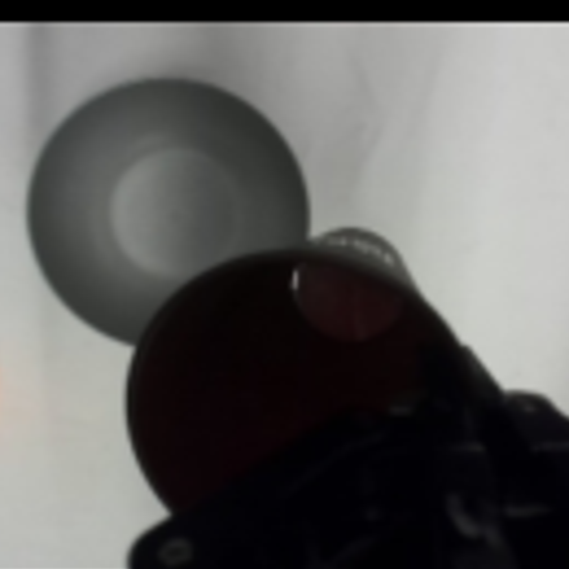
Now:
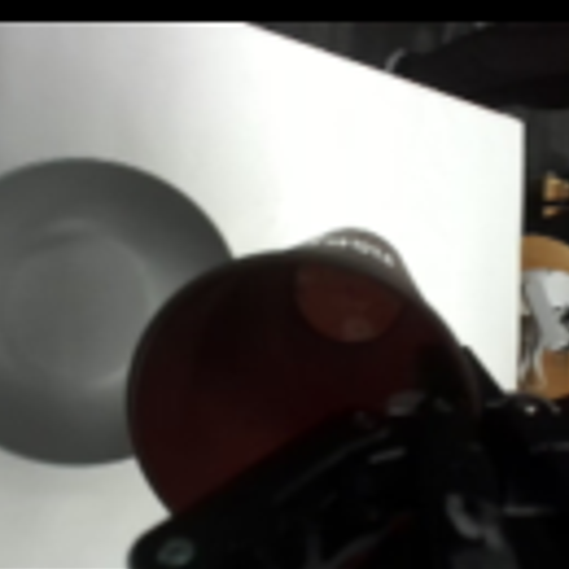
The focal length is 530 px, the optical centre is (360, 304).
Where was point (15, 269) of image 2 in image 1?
[128, 190]
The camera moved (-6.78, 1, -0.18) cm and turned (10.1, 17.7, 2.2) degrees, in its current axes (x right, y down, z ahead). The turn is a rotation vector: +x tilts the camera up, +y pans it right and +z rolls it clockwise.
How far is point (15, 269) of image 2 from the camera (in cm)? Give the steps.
Same point in image 1: (128, 190)
Lens distortion: small
Corrected for the turn = (128, 190) rotated by (-10.1, -17.7, -2.2) degrees = (-101, 286)
Parallax in x = -101 − 15 = -116 px
Pixels from centre = -101 − 360 = -461 px
Depth = (focal length × move right − pixels from centre × move ahead) ÷ parallax = (530 × (-6.78) − (-461) × (-0.18)) ÷ (-116) = (-3593.4 − 82.98) ÷ (-116) = -3676.38 ÷ (-116) = 31.7 cm
